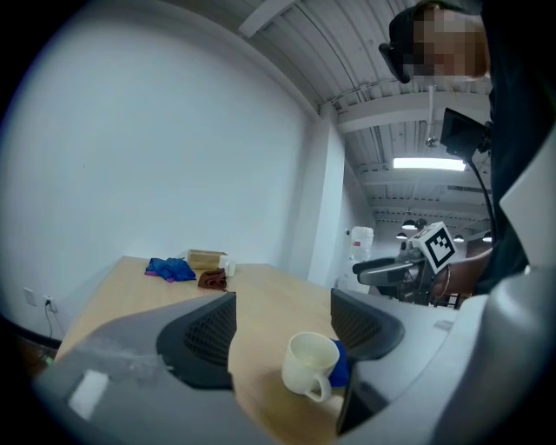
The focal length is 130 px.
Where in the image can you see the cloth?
[340,365]

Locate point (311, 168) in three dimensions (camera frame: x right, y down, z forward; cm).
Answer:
(35.0, -63.4, 138.0)

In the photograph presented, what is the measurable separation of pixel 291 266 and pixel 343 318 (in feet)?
4.279

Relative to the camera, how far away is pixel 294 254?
4.341 feet

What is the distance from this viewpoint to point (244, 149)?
890 millimetres

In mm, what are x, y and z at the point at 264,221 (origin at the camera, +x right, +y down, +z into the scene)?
(-130, -29, 1081)

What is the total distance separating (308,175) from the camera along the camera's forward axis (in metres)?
1.383

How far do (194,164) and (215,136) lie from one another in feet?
0.809

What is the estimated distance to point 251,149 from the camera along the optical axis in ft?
3.047

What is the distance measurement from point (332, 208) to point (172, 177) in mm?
1424

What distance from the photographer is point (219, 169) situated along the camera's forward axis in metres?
0.783

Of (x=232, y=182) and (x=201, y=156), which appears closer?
(x=201, y=156)

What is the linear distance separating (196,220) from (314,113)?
5.779ft

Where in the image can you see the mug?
(311,365)

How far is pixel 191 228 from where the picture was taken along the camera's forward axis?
0.698m

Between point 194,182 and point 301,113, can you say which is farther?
point 301,113

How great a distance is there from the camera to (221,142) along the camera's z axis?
2.511 ft

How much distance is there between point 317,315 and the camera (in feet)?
1.368

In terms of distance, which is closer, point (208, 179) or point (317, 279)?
point (208, 179)
